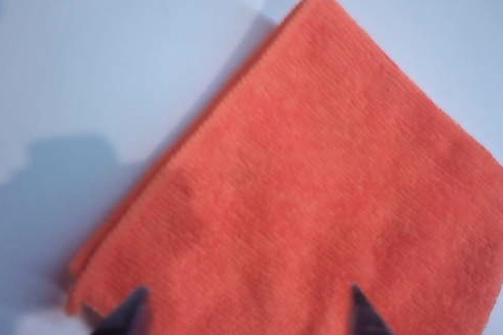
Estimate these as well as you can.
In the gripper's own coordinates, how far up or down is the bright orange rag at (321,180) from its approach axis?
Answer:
Down 41mm
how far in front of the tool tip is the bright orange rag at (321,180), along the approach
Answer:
About 96mm
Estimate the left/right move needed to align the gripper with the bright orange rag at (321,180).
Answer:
Right 20mm
